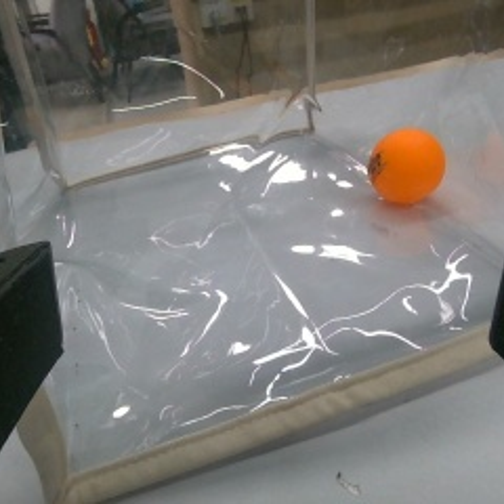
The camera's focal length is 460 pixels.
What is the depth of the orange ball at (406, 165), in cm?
24.2
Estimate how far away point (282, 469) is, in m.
0.143
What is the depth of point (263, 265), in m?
0.232
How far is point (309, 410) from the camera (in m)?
0.155
